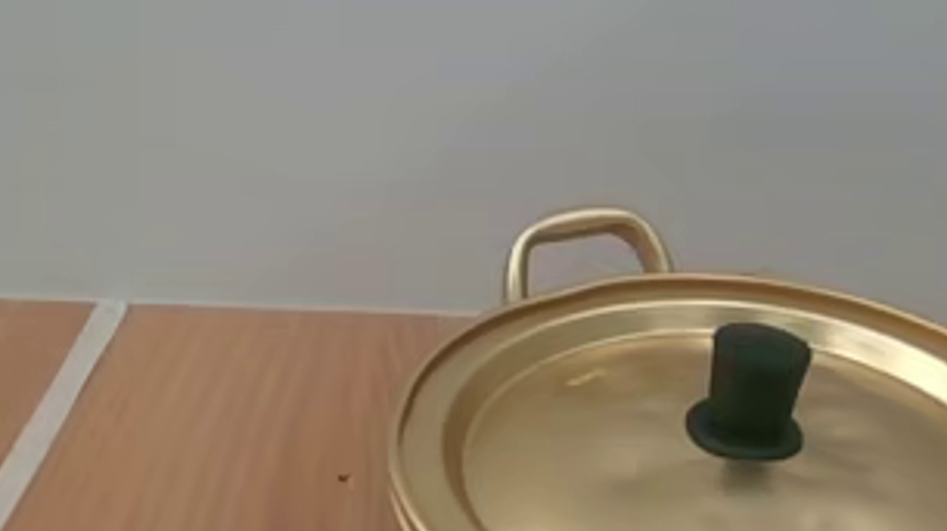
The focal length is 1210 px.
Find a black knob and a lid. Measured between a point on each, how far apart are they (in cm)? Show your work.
Black knob: pixel (762, 364), depth ≈ 26.9 cm
Lid: pixel (762, 489), depth ≈ 26.7 cm
Difference across the image ≈ 2.7 cm
Depth difference = 26.9 − 26.7 = 0.2 cm
Total distance = √(difference across the image² + depth difference²) = √(2.7² + 0.2²) = 2.7 cm
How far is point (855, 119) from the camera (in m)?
0.455
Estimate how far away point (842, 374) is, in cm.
32.5
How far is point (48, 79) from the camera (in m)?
0.440
